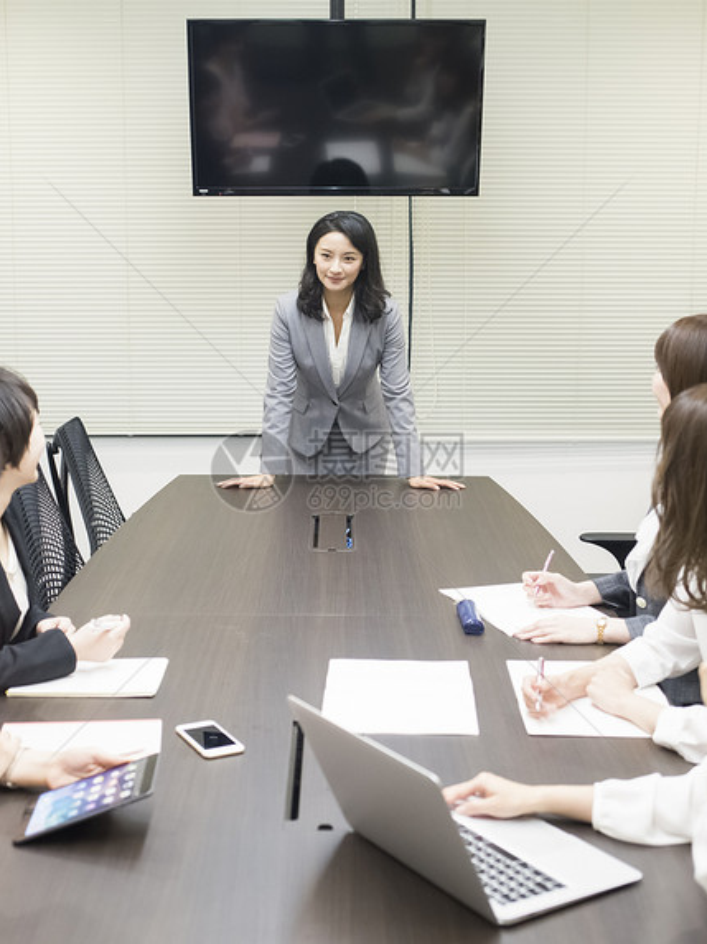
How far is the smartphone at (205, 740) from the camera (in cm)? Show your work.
Opposite edges: (174, 728), (244, 750)
Actual size parallel to the image plane: about 11.2 cm
Size in pixels = sqrt((244 - 174)^2 + (750 - 728)^2) = 73 px
Focal length: about 1220 px
Depth = focal length * actual size / size in pixels = 1220 * 11.2 / 73 = 187.2 cm
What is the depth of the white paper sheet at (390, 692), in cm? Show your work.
Opposite edges: (322, 696), (475, 696)
Actual size parallel to the image plane: about 25.7 cm
Size in pixels = 475 - 322 = 153 px
Depth = focal length * actual size / size in pixels = 1220 * 25.7 / 153 = 204.9 cm
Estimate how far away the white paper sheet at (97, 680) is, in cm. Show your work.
Opposite edges: (6, 691), (159, 690)
Actual size parallel to the image plane: about 26.6 cm
Size in pixels = sqrt((159 - 6)^2 + (691 - 690)^2) = 153 px
Depth = focal length * actual size / size in pixels = 1220 * 26.6 / 153 = 212.1 cm
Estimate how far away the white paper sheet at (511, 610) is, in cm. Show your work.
Opposite edges: (440, 591), (602, 614)
Actual size parallel to the image plane: about 34.7 cm
Size in pixels = sqrt((602 - 440)^2 + (614 - 591)^2) = 164 px
Depth = focal length * actual size / size in pixels = 1220 * 34.7 / 164 = 258.1 cm
